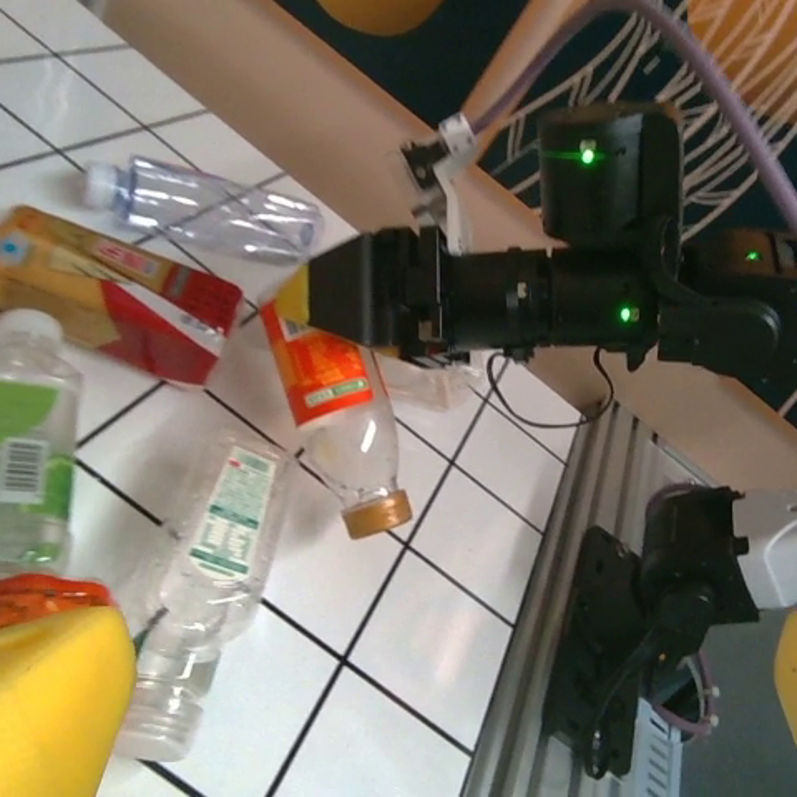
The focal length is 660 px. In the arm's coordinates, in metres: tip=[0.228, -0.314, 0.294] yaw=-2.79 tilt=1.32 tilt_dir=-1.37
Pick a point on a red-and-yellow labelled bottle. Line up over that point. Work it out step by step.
Red-and-yellow labelled bottle: at (100, 291)
Going straight down, the gripper lands: below the image
Gap right in the image ~ -0.108 m
Gap up in the image ~ 0.276 m
Image right, in the arm's axes = (cos(yaw), sin(yaw)) = (cos(-2.79), sin(-2.79)) = (-0.939, -0.344)
Image up, in the arm's axes = (-sin(yaw), cos(yaw)) = (0.344, -0.939)
Move = gap right * image right + gap up * image up = -0.108 * (-0.939, -0.344) + 0.276 * (0.344, -0.939) = (0.196, -0.222) m
Target = tip + move = (0.228, -0.314) + (0.196, -0.222) = (0.424, -0.536) m
Distance to move = sqrt(0.196**2 + (-0.222)**2) = 0.296 m
Lined up before moving (within 0.02 m)? 0.296 >= 0.02, so no
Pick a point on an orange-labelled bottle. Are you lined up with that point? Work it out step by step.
Orange-labelled bottle: at (332, 399)
Going straight down, the gripper lands: below the image
Gap right in the image ~ 0.028 m
Gap up in the image ~ 0.218 m
Image right, in the arm's axes = (cos(yaw), sin(yaw)) = (cos(-2.79), sin(-2.79)) = (-0.939, -0.344)
Image up, in the arm's axes = (-sin(yaw), cos(yaw)) = (0.344, -0.939)
Move = gap right * image right + gap up * image up = 0.028 * (-0.939, -0.344) + 0.218 * (0.344, -0.939) = (0.049, -0.214) m
Target = tip + move = (0.228, -0.314) + (0.049, -0.214) = (0.277, -0.528) m
Distance to move = sqrt(0.049**2 + (-0.214)**2) = 0.220 m
Lined up (within 0.02 m)? 0.220 >= 0.02, so no
